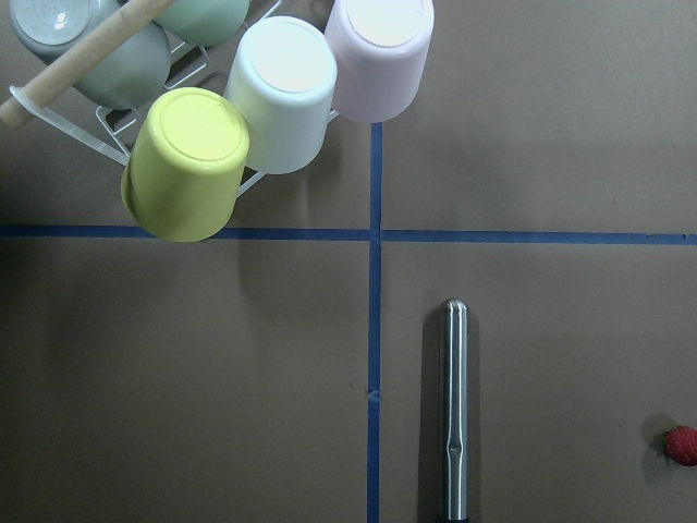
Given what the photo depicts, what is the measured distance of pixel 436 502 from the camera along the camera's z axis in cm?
41.9

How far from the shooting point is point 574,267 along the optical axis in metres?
0.431

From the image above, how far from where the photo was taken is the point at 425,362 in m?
0.426

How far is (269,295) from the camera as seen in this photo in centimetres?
42.9

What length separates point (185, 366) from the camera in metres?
0.425

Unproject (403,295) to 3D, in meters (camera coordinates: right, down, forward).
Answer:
(0.046, 0.027, 0.429)

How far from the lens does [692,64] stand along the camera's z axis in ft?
1.450

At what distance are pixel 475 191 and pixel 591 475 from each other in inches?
10.11

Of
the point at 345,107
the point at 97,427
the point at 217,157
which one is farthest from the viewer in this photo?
the point at 97,427

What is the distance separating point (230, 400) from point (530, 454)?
255 mm

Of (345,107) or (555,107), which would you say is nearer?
(345,107)

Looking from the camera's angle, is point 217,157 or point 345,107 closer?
point 217,157

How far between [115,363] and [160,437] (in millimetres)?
72

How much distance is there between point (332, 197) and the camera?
43.4 cm

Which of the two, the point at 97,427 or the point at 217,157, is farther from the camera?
the point at 97,427

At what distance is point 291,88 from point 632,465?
1.321ft

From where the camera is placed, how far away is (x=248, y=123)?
303 mm

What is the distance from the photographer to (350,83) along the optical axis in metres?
0.317

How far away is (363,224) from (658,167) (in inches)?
10.23

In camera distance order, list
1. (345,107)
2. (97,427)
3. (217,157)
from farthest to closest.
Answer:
(97,427) > (345,107) > (217,157)

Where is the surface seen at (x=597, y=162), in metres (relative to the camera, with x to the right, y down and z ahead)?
(0.214, -0.088, 0.436)

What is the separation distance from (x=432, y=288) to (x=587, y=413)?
166mm

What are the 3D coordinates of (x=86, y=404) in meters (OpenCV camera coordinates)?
(-0.219, 0.117, 0.423)
